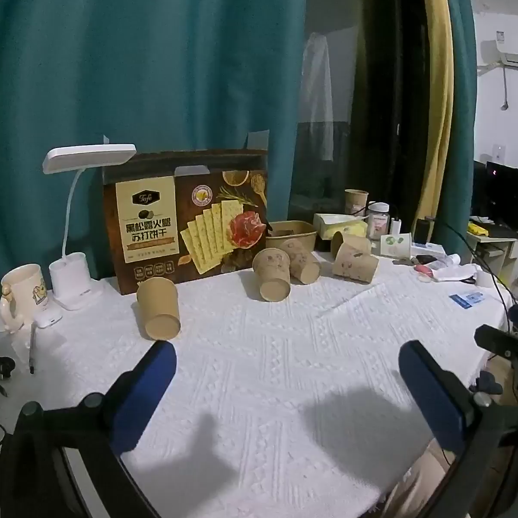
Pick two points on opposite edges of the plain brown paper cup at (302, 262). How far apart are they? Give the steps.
True size ≈ 10.1 cm
Endpoints: (293, 238), (310, 283)
Apparent size = √((310 − 293)² + (283 − 238)²) = 48 px
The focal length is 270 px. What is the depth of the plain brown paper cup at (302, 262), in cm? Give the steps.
Depth = focal length × true size / apparent size = 270 × 10.1 / 48 = 56.8 cm
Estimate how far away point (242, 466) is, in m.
0.197
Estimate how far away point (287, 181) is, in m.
0.676
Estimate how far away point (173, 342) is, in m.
0.353
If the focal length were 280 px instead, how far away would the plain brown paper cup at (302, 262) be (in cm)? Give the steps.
Depth = focal length × true size / apparent size = 280 × 10.1 / 48 = 58.9 cm
